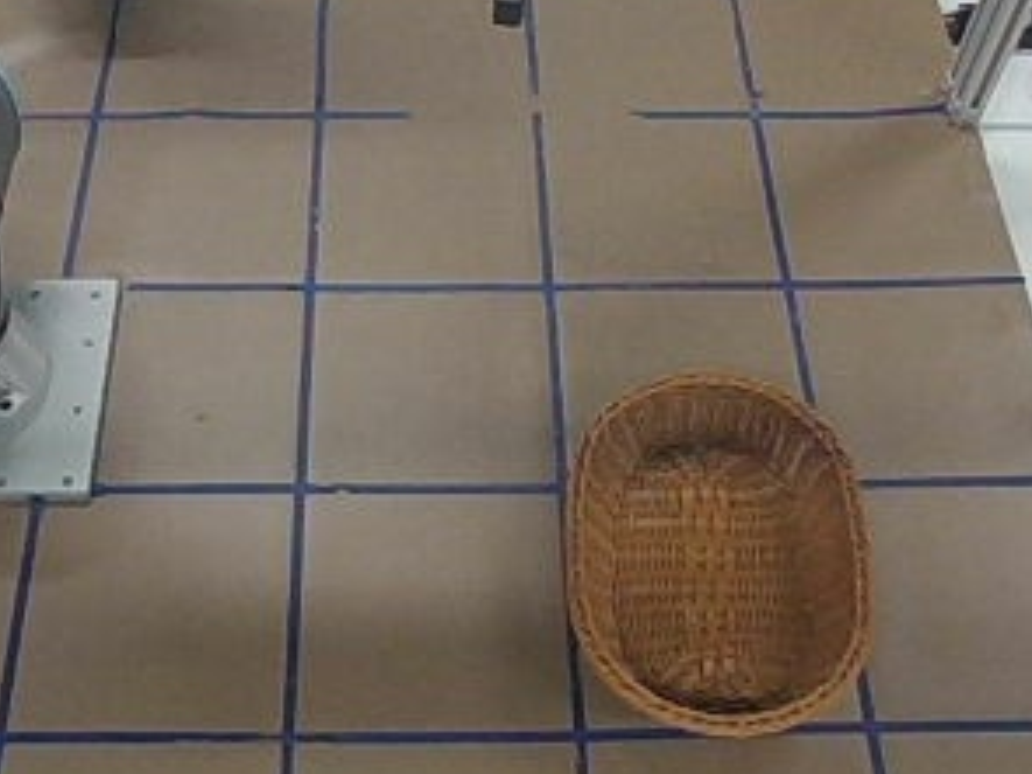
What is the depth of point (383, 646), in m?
1.106
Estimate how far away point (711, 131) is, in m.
1.406
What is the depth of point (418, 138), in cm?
140.0
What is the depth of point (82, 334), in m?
1.255
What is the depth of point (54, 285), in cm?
128.7
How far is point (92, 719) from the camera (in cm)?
107.0
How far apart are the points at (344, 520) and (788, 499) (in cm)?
39.6
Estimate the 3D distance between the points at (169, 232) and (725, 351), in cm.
57.9
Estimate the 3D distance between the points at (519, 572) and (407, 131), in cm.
55.2
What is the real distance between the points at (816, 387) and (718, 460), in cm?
14.2
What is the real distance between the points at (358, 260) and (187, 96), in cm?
31.3
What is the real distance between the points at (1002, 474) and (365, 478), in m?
0.583
